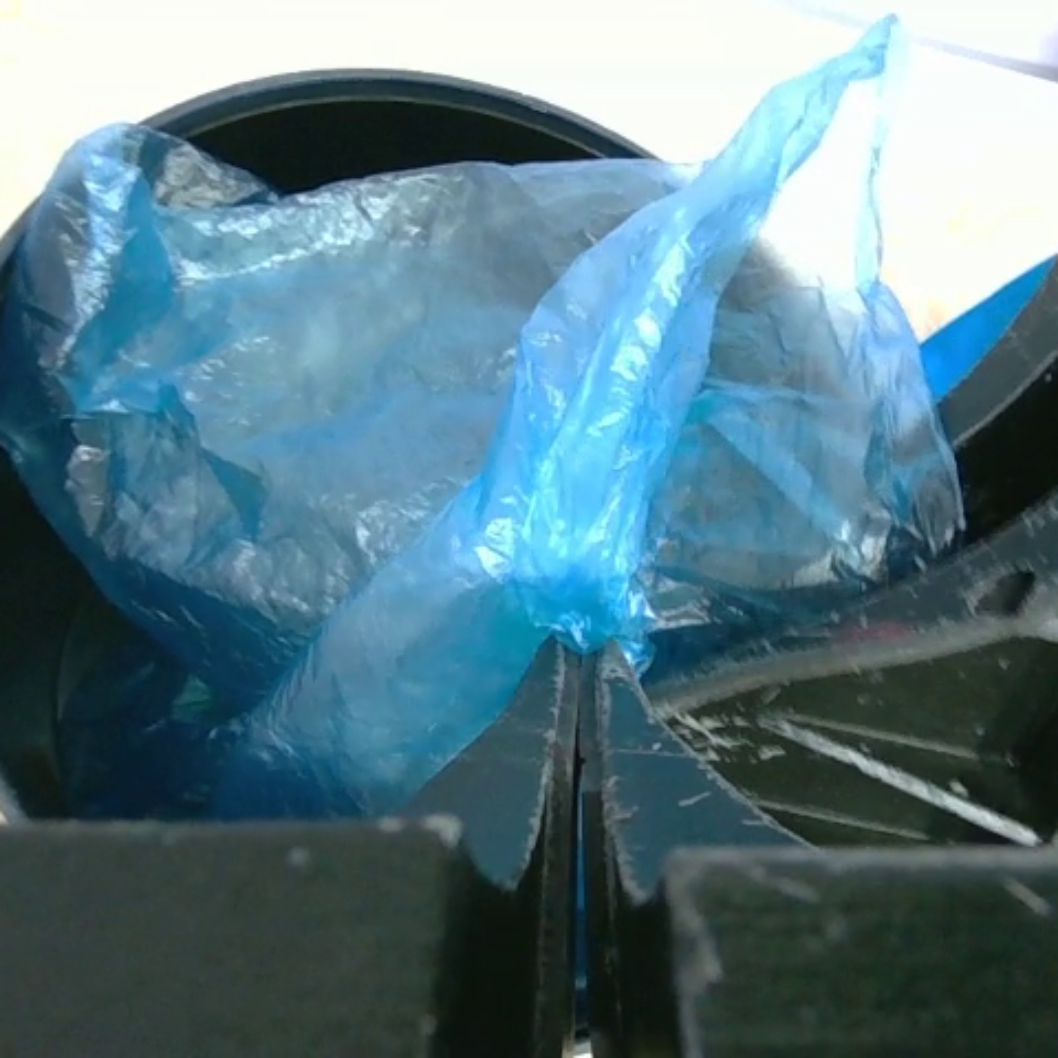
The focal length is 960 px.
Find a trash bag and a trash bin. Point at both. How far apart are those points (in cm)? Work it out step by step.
Trash bag: pixel (446, 413), depth ~ 19.3 cm
Trash bin: pixel (309, 131), depth ~ 22.7 cm
Offset across the image ~ 8.1 cm
Depth offset = 22.7 - 19.3 = 3.4 cm
Straight-line distance = sqrt(offset across the image**2 + depth offset**2) = sqrt(8.1**2 + 3.4**2) = 8.8 cm
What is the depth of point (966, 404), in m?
0.17
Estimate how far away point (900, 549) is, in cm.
16.6
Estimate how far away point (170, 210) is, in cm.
19.3
